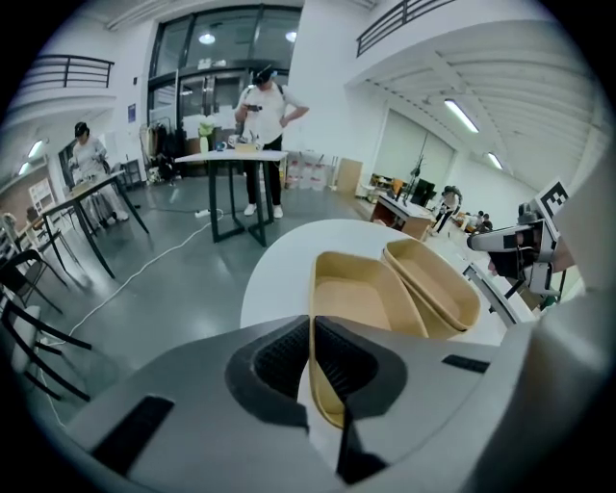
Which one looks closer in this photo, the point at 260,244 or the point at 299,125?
the point at 260,244

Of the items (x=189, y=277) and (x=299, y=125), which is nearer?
(x=189, y=277)

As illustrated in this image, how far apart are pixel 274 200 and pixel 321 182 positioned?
1.538m

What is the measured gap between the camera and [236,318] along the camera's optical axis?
751mm

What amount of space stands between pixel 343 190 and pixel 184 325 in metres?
3.824

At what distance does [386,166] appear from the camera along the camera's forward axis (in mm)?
3434

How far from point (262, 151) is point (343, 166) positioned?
2694 mm

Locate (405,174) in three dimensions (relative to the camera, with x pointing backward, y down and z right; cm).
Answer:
(-365.2, -207.6, 285.8)

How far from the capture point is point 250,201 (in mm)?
1716

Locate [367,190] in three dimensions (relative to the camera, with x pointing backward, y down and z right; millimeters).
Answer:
(-3563, -1423, 1505)

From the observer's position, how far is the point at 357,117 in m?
2.579

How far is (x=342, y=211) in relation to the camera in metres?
2.252

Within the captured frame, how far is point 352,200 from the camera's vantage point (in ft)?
9.950

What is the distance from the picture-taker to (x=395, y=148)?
3156mm

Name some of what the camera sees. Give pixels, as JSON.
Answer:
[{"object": "tall table", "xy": [231, 159]}]

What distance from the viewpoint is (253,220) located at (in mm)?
1610

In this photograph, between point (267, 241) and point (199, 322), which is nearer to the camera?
point (199, 322)

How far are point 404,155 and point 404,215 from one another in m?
3.394
